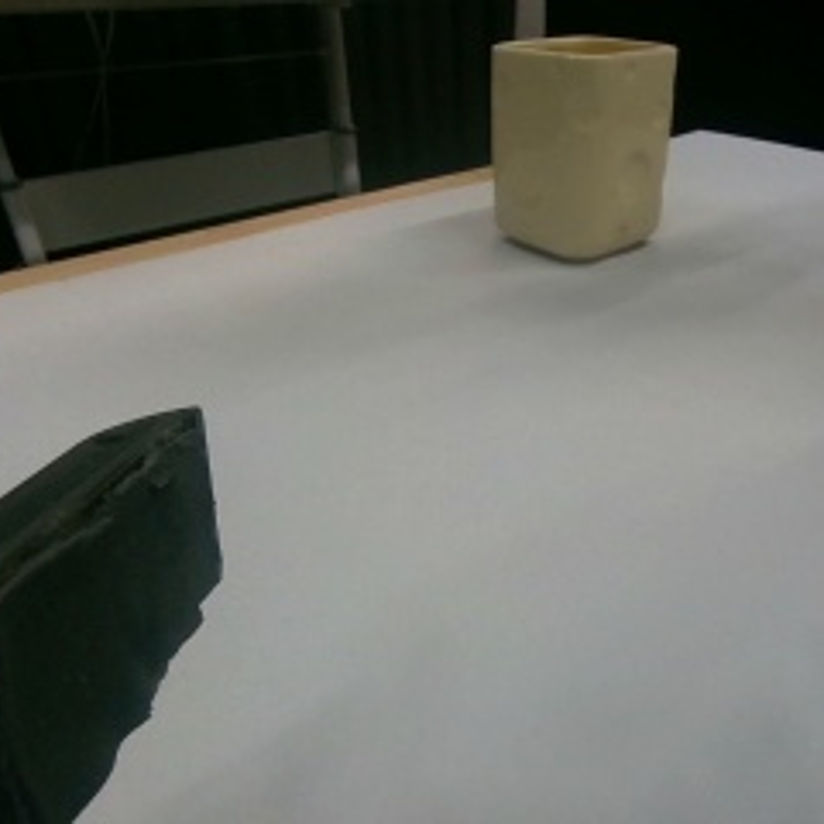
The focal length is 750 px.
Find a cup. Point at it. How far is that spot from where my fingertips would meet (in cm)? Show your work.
Where the fingertips would meet: pixel (575, 462), depth ≈ 11.4 cm
Cup: pixel (581, 145), depth ≈ 39.7 cm
Ahead = object depth - fingertip depth = 39.7 - 11.4 = 28.3 cm
Right of the fingertips ≈ 2.8 cm
Down from the fingertips ≈ -15.0 cm
Straight-line distance = √(ahead² + right² + down²) = √(28.3² + 2.8² + (-15.0)²) = 32.2 cm
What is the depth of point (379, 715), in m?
0.18
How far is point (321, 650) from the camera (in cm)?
19.5
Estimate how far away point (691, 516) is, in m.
0.24
